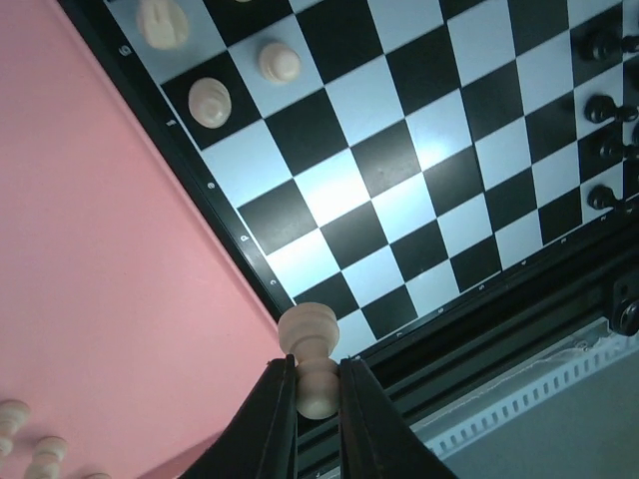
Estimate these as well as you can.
> What is the depth value of the spot at pixel (77, 304)? No need to be exact. Tell me briefly.
20 cm, roughly.
> Which is nearest the camera out of the spot at pixel (46, 370) and the spot at pixel (620, 326)? Tell me briefly.
The spot at pixel (46, 370) is closer to the camera.
> i need the depth for the spot at pixel (222, 268)
No need to be exact. Tell me briefly.
22 cm.
> how far away is the spot at pixel (174, 380) from the camera in this shot
No need to be exact. Tell me briefly.
24 cm, roughly.
> Can you tell how far the spot at pixel (128, 316) is from the camera? No need to be exact. Tell me briefly.
22 cm or so.
